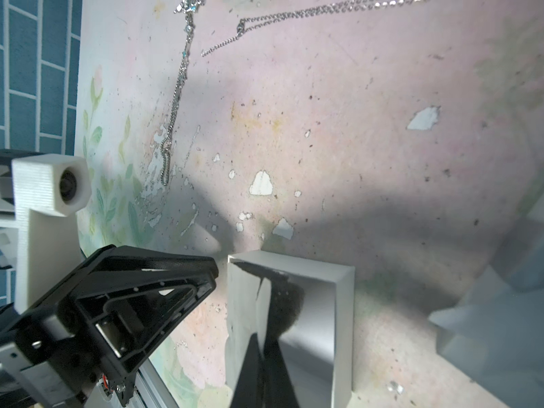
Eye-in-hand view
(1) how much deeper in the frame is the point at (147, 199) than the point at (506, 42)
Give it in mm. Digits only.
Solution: 169
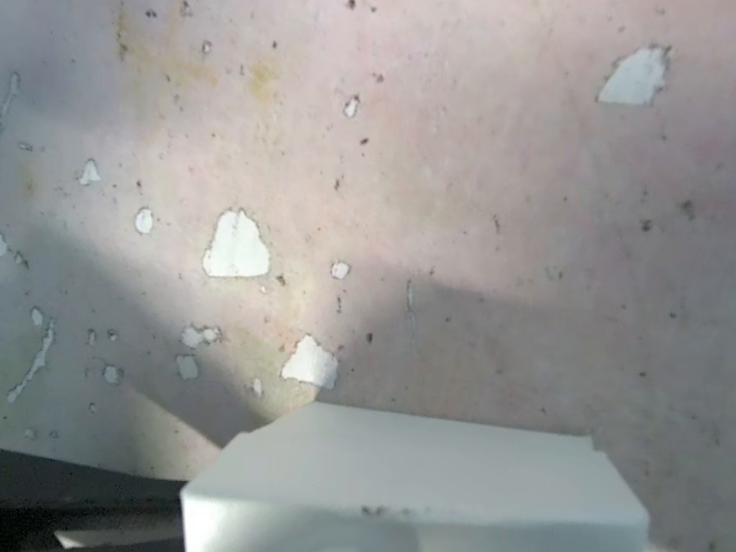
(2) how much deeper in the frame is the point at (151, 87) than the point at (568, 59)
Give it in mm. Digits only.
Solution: 43
